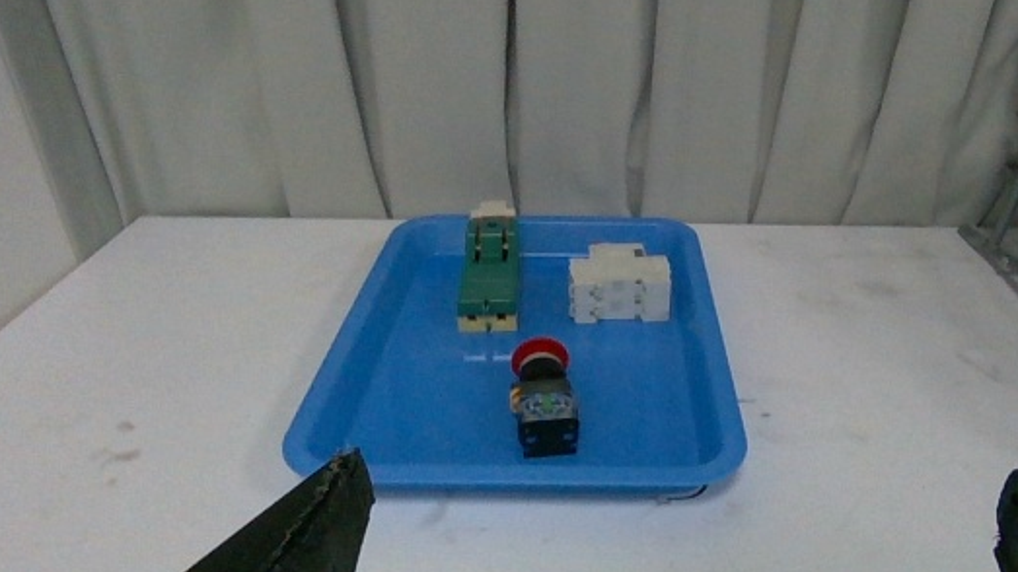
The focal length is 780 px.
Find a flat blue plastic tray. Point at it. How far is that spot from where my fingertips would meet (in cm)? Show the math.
Where the fingertips would meet: at (668, 463), depth ≈ 10.2 cm
Flat blue plastic tray: at (409, 386), depth ≈ 53.3 cm
Forward = object depth − fingertip depth = 53.3 − 10.2 = 43.1 cm
Right of the fingertips ≈ -14.0 cm
Down from the fingertips ≈ 3.8 cm
Distance = √(forward² + right² + down²) = √(43.1² + (-14.0)² + 3.8²) = 45.5 cm
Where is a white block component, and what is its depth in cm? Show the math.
Position in the image: (621, 286)
Edge pixels: (569, 284), (670, 284)
Apparent size = 670 − 569 = 101 px
True size ≈ 7.8 cm
Depth = focal length × true size ÷ apparent size = 780 × 7.8 ÷ 101 = 60.2 cm
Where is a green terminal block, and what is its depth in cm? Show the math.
Position in the image: (489, 286)
Edge pixels: (464, 266), (518, 266)
Apparent size = 518 − 464 = 54 px
True size ≈ 4.2 cm
Depth = focal length × true size ÷ apparent size = 780 × 4.2 ÷ 54 = 60.7 cm
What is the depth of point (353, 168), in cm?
69.6
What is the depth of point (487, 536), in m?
0.423
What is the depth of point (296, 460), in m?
0.428
